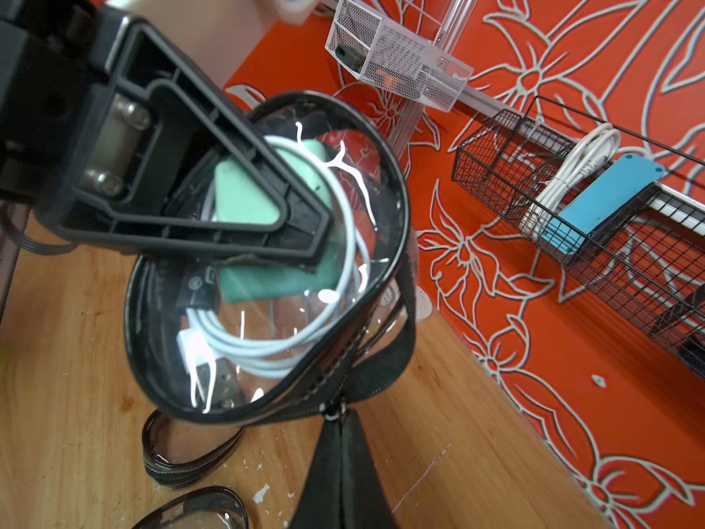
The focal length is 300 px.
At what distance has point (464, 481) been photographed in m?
0.432

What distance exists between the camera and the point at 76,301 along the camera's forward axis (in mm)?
378

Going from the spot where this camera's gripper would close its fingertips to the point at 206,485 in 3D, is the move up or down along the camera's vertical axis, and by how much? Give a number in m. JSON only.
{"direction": "down", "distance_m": 0.165}

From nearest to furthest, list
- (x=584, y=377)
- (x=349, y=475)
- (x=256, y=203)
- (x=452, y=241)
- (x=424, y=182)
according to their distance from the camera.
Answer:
(x=349, y=475)
(x=256, y=203)
(x=584, y=377)
(x=452, y=241)
(x=424, y=182)

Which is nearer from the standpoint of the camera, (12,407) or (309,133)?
(309,133)

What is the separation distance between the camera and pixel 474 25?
63.9 cm

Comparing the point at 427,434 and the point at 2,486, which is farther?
the point at 427,434

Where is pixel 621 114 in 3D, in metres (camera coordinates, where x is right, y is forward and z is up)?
(0.416, 0.467, 0.216)

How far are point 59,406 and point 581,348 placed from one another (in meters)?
0.743

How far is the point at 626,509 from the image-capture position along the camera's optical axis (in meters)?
0.498

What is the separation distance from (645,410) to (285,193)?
0.653 m

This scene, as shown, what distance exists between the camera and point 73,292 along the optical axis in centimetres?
38.6

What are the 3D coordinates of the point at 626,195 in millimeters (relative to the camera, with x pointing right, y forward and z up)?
(358, 398, 84)

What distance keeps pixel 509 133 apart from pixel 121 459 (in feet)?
2.426

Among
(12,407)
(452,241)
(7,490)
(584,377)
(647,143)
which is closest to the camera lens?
(7,490)

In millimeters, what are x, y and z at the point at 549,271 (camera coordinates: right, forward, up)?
(367, 568, -11)

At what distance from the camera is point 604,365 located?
51.3 cm

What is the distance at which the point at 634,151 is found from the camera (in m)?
0.458

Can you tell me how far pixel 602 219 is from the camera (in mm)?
394

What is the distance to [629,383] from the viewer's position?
490 mm

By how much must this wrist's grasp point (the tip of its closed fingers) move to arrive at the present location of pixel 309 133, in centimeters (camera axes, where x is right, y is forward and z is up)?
(-1.3, 0.9, 9.3)

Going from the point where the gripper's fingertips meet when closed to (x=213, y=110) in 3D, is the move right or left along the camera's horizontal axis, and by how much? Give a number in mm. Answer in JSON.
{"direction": "left", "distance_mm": 41}

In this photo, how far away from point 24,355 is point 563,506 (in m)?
0.744

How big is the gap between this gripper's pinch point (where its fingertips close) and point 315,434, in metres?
0.335

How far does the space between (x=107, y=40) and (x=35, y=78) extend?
0.076 ft

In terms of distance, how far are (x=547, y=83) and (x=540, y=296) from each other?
36.4cm

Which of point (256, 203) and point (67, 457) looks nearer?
point (256, 203)
